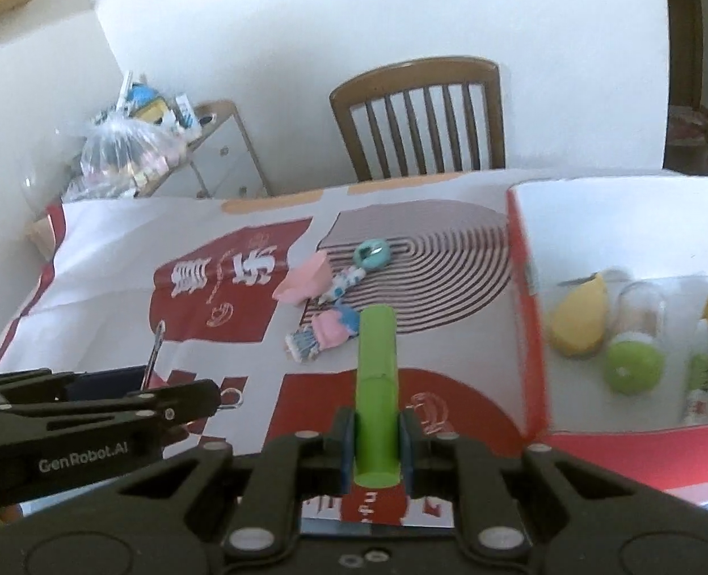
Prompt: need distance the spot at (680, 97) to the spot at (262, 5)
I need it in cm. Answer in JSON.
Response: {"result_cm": 270.5}

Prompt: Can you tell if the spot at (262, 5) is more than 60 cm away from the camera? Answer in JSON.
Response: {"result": true}

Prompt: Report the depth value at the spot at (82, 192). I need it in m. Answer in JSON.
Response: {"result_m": 0.767}

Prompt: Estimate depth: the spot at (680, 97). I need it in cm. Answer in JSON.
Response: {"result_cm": 200.5}

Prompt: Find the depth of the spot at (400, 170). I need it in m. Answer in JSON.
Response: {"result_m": 1.204}

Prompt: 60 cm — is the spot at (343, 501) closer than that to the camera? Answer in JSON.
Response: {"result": true}

